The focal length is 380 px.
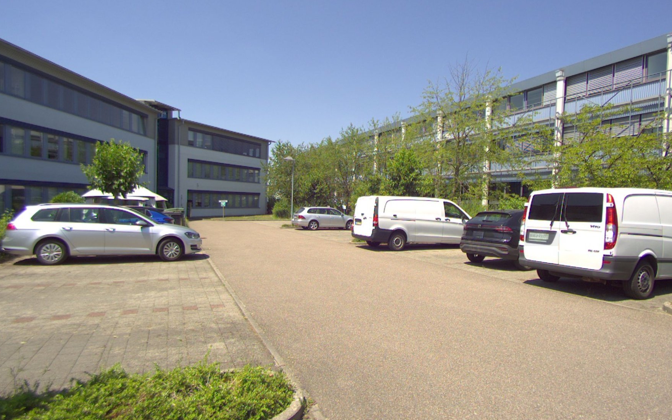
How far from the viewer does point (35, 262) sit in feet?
29.5

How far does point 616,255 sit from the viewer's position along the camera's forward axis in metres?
6.26

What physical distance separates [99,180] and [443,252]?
11.0 meters

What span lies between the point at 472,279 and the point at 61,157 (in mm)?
27498

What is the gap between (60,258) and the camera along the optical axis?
9590 mm

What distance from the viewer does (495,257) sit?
11.1m

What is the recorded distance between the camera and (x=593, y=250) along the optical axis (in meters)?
6.37

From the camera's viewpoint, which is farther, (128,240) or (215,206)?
(215,206)

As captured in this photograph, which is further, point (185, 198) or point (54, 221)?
point (185, 198)

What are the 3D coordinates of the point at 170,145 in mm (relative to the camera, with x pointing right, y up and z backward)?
(-17027, 6335, -38566)

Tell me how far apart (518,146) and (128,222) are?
26639 millimetres

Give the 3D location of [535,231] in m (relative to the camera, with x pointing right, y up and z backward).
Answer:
(3.93, -0.42, -7.43)

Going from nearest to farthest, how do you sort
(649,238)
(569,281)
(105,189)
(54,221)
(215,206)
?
(649,238) → (569,281) → (54,221) → (105,189) → (215,206)

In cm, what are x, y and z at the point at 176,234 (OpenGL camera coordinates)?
(-432, -63, -1018)

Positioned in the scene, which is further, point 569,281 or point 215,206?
point 215,206

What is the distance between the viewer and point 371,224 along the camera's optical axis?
12825 millimetres

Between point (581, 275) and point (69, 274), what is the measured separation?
9834 millimetres

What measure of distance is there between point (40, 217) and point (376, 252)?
29.1ft

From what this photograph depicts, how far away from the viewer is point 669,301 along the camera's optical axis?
5.73 meters

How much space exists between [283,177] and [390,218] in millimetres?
30392

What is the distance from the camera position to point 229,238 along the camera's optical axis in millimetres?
15668

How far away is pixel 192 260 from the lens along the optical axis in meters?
9.91

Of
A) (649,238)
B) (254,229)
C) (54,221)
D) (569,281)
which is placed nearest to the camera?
(649,238)
